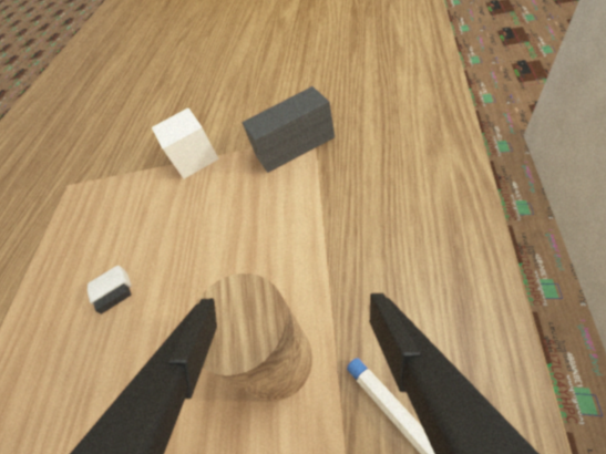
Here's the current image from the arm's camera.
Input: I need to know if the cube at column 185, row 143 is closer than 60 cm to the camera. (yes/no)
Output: yes
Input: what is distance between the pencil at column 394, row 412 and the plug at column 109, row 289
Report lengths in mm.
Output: 216 mm
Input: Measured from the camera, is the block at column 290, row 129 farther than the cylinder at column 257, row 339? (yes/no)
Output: yes
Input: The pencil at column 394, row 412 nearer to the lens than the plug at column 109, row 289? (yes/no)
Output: yes
